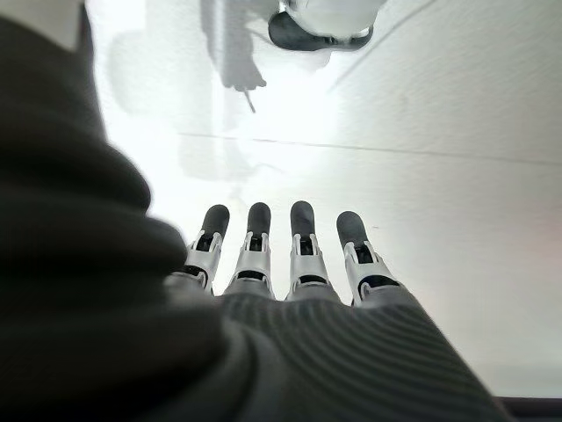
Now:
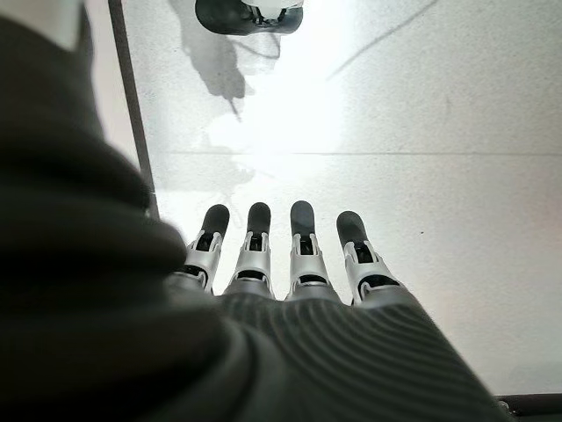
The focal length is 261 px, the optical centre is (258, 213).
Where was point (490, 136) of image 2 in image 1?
[385, 161]
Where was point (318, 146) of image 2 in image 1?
[231, 154]
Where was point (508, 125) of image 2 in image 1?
[402, 152]
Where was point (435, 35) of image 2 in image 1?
[334, 61]
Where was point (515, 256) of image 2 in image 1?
[411, 272]
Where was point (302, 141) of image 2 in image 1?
[216, 148]
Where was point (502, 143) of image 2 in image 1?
[396, 168]
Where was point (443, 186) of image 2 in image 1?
[345, 203]
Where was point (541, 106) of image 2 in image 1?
[433, 137]
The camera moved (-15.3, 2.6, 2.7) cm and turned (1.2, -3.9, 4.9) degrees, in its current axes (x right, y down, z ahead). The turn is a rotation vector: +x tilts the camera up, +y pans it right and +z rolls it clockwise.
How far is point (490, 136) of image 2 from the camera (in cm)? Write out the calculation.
In image 1: (385, 161)
Lens distortion: small
Without the rotation = (385, 161) rotated by (-1.2, 3.9, -4.9) degrees = (402, 153)
Disparity in x = 402 - 490 = -88 px
Pixels from centre = 402 - 258 = 144 px
Depth = (focal length * move right - pixels from centre * move ahead) / disparity = (261 * (-15.3) - 144 * 2.7) / (-88) = (-3993.3 - 388.8) / (-88) = -4382.1 / (-88) = 49.8 cm
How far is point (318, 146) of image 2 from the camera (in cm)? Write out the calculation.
In image 1: (231, 154)
Lens distortion: small
Without the rotation = (231, 154) rotated by (-1.2, 3.9, -4.9) degrees = (244, 162)
Disparity in x = 244 - 318 = -74 px
Pixels from centre = 244 - 258 = -14 px
Depth = (focal length * move right - pixels from centre * move ahead) / disparity = (261 * (-15.3) - (-14) * 2.7) / (-74) = (-3993.3 - (-37.8)) / (-74) = -3955.5 / (-74) = 53.5 cm
